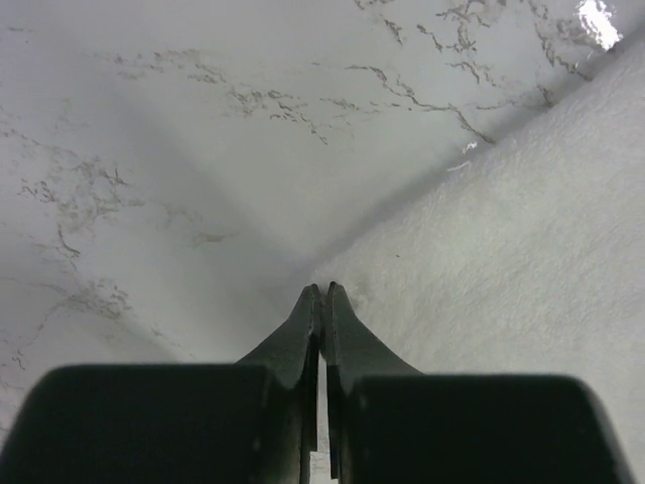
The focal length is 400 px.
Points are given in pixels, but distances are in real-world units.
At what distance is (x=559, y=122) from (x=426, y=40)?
0.199 feet

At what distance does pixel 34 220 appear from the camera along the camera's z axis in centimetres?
15.8

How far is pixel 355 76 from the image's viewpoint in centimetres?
14.7

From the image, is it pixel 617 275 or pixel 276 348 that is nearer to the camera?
pixel 276 348

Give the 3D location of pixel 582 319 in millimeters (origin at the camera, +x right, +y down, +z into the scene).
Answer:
(110, 33, 170)

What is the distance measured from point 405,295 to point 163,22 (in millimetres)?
140

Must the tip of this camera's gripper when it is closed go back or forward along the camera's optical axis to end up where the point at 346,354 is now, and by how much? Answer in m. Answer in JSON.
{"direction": "back", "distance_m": 0.067}

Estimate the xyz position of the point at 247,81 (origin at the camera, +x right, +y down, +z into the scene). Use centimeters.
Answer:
(-3.0, -6.1, 14.7)

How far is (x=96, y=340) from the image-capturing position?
17.0 centimetres

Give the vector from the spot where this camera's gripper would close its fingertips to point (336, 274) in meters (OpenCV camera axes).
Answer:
(0.005, -0.006, 0.015)

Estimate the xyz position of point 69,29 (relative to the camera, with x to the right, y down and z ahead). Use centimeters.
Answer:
(-9.4, -7.8, 14.2)

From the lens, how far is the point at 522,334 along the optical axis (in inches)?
6.75

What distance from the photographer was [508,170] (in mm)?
155

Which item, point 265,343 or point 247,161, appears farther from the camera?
point 247,161

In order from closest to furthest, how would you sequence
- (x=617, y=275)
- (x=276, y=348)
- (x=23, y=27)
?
(x=276, y=348) < (x=23, y=27) < (x=617, y=275)

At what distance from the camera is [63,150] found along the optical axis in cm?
15.2

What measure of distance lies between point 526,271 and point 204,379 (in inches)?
6.36

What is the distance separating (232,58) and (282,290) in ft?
0.301

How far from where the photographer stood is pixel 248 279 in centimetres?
16.4

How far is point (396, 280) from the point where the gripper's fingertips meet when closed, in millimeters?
34

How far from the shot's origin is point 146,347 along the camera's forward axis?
17.1 centimetres

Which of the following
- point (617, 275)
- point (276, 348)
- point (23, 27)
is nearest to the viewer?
point (276, 348)

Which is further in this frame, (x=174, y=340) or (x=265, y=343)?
(x=174, y=340)

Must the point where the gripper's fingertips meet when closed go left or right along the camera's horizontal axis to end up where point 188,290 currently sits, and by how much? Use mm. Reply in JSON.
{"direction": "left", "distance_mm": 57}

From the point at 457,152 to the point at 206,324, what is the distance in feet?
0.410

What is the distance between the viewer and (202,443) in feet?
0.099

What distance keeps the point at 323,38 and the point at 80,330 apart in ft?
0.511
